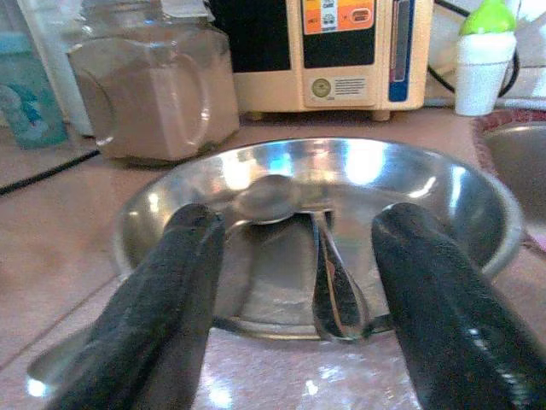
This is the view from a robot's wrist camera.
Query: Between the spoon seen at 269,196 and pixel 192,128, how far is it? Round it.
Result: 5 inches.
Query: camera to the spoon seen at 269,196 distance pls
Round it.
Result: 9 inches.
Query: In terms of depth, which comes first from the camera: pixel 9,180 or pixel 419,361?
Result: Pixel 419,361.
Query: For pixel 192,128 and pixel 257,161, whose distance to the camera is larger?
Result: Pixel 192,128.
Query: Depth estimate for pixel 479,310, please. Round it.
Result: 2 inches.
